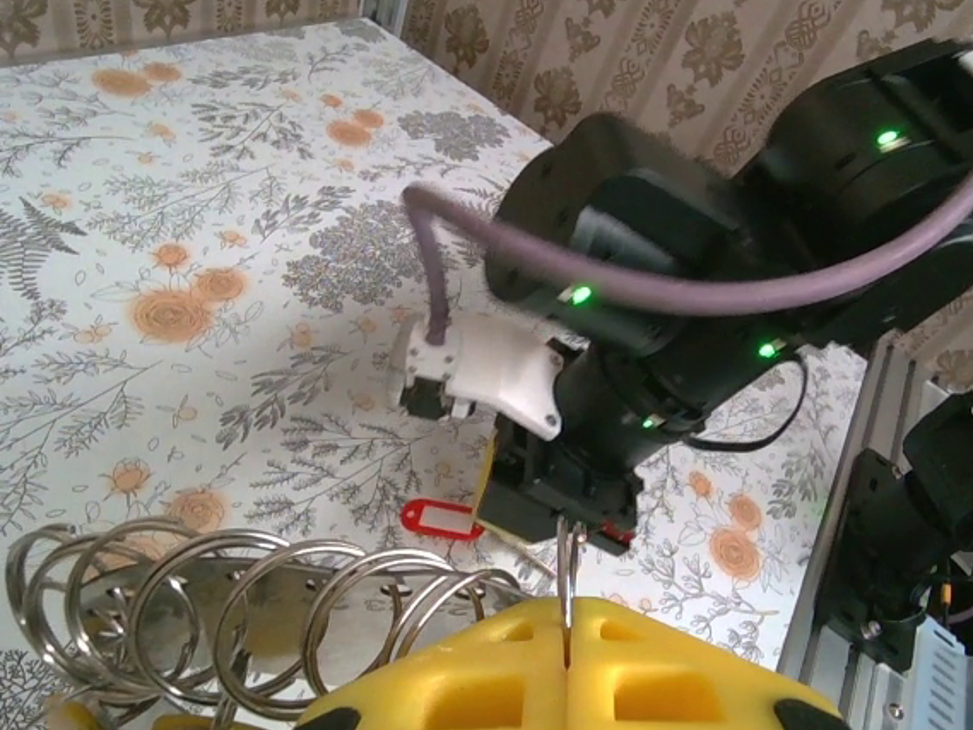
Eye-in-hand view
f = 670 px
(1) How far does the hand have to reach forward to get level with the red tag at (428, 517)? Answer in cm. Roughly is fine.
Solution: 23 cm
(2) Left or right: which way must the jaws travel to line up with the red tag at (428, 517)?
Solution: left
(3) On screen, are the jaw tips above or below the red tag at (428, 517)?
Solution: below
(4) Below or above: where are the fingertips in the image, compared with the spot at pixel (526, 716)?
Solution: above
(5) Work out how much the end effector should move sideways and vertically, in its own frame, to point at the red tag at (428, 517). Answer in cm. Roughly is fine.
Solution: left 7 cm and down 15 cm
